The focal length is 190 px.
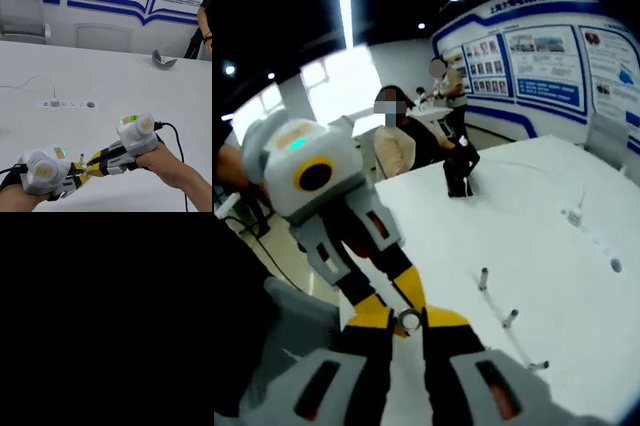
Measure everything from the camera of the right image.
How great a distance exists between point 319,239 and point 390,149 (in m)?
0.91

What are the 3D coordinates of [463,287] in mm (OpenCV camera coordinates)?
(68, 135, 319)

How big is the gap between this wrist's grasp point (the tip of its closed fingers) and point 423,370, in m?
0.19

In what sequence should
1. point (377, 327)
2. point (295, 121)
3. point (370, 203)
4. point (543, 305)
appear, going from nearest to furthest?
point (377, 327) < point (295, 121) < point (370, 203) < point (543, 305)

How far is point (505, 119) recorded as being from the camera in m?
2.58

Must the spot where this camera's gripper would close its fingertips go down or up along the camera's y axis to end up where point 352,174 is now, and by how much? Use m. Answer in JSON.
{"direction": "up", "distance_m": 0.095}

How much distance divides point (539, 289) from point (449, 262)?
0.623 feet

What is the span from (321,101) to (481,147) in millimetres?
3511

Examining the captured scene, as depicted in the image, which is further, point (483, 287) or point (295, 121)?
point (483, 287)

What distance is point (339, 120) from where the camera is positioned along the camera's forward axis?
139.26 inches

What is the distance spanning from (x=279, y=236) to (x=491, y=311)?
8.787 feet

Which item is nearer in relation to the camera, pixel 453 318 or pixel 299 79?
pixel 453 318

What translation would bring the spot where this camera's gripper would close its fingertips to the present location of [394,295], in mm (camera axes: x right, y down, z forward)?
(-51, 91, 203)

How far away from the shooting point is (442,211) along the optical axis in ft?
1.64

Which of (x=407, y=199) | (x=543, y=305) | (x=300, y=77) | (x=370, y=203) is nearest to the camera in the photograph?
(x=370, y=203)

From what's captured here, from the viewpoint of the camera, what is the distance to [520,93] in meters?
1.98

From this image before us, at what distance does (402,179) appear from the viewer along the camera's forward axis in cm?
68.6

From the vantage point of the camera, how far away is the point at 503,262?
0.34 metres

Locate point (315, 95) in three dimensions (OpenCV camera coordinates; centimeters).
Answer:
(-242.1, -270.0, 300.1)

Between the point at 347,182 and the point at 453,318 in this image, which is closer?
the point at 453,318

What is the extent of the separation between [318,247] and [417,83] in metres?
4.72

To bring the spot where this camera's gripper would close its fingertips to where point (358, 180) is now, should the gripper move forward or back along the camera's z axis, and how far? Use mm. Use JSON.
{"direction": "forward", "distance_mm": 18}

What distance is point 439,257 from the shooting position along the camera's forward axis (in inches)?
15.03

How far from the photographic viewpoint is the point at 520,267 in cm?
32.4

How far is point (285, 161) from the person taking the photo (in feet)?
0.26

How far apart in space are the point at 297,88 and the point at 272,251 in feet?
11.86

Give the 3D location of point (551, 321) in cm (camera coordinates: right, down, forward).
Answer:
(21.8, 17.7, 22.4)
